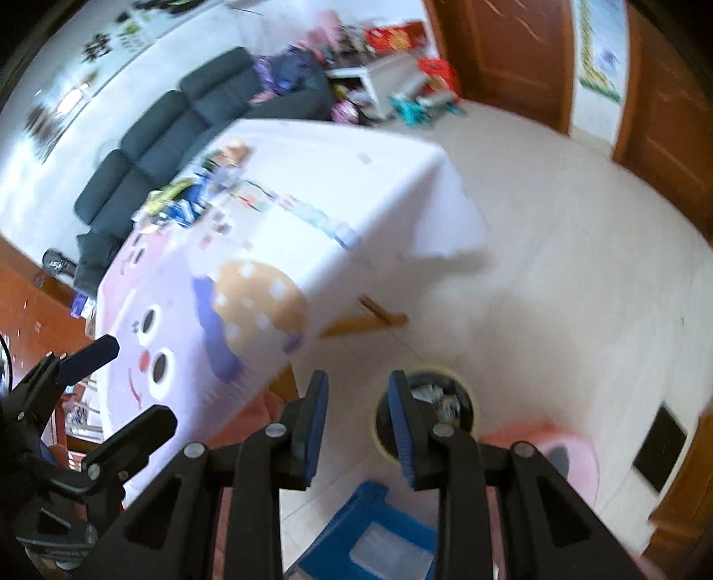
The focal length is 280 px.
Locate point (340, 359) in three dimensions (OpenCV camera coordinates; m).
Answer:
(-0.057, 0.177, 0.908)

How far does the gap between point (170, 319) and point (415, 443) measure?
348mm

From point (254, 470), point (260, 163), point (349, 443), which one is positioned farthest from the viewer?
point (349, 443)

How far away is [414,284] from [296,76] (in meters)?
1.44

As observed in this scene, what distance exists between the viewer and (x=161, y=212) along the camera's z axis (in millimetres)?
403

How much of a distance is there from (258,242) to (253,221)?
0.146 ft

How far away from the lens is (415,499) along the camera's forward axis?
0.64 m

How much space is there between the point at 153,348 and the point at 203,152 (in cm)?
57.2

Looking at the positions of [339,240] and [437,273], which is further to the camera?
[437,273]

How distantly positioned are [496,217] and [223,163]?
0.95m

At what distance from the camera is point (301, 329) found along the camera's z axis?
0.857ft

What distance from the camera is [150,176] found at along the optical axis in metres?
1.34

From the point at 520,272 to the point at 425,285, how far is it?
34.3 centimetres

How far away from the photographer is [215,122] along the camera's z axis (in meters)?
1.39

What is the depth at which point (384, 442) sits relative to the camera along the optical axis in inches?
21.96

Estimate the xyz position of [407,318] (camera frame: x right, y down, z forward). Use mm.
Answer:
(163, 36, 884)

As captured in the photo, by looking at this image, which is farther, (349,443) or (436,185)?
(349,443)

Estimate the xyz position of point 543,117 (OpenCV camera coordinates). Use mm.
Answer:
(1185, -1206, 1100)

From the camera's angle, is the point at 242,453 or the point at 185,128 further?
the point at 185,128

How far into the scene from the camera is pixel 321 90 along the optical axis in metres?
1.29

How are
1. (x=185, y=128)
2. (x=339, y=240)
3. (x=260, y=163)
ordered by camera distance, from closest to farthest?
1. (x=339, y=240)
2. (x=260, y=163)
3. (x=185, y=128)

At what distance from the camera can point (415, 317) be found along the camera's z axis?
0.88 metres

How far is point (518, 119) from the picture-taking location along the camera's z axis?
1147 mm
